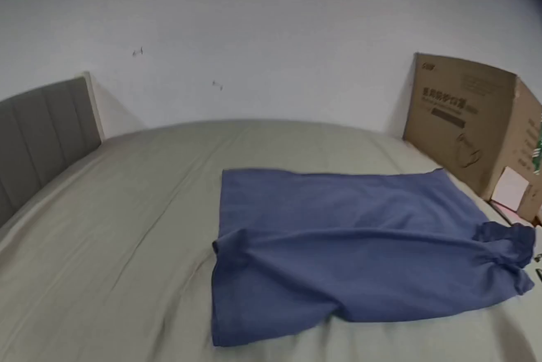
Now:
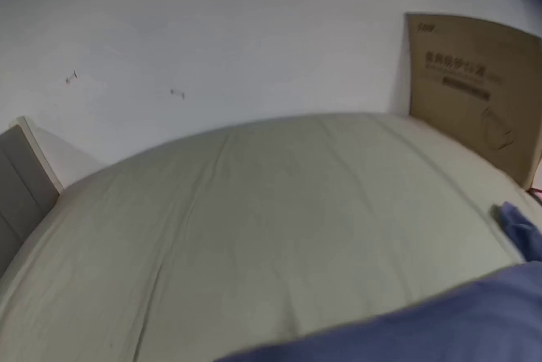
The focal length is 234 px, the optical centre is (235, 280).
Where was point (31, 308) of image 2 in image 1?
[92, 189]
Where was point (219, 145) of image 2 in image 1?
[240, 128]
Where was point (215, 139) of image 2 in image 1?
[238, 124]
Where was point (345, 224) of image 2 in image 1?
[303, 169]
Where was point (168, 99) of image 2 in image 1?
[210, 88]
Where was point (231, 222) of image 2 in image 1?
[239, 160]
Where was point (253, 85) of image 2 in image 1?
[276, 91]
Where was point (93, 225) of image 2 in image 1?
[145, 155]
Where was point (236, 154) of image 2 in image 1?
[251, 134]
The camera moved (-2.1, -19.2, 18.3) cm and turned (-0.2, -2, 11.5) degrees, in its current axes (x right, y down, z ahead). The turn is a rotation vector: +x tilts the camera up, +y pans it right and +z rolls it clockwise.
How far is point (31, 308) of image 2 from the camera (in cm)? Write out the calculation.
Match in image 1: (92, 189)
Lens distortion: too large to triangulate
Depth ≈ 28.7 cm
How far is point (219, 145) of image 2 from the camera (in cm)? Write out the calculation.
Match in image 1: (240, 128)
Lens distortion: too large to triangulate
Depth ≈ 53.3 cm
